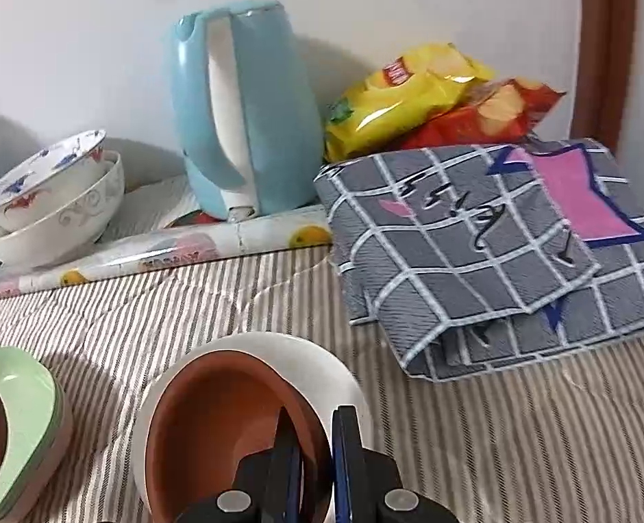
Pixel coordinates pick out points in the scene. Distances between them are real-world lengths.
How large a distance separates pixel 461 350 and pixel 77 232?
0.373m

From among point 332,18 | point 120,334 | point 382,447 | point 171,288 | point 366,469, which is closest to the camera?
point 366,469

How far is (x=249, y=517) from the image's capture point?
6.8 centimetres

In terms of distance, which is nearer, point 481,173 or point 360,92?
point 481,173

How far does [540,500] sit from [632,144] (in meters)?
0.461

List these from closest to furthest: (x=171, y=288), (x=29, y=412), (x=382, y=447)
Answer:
(x=382, y=447) < (x=29, y=412) < (x=171, y=288)

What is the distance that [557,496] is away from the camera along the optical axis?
0.186m

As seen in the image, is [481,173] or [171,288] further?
[171,288]

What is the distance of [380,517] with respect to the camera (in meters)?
0.070

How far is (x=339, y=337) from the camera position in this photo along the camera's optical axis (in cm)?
29.7

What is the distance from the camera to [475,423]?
23.1 cm

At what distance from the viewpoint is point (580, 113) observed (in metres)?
0.475

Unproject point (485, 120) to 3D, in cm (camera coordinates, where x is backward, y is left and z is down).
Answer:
(-33.2, -14.0, -12.5)

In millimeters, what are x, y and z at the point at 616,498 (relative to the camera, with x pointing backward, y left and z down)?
(-175, -178, 133)

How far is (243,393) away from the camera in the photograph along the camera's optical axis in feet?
0.407

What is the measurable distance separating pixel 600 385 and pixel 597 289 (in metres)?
0.073

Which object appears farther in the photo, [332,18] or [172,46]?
[332,18]

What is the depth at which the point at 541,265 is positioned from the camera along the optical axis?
27.7 centimetres

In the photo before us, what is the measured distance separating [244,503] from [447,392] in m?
0.206

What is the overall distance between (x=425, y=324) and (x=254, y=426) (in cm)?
13.1

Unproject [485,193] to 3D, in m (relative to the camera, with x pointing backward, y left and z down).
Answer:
(-0.305, -0.125, -0.055)

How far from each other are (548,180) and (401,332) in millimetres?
183

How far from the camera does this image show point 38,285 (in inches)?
15.08
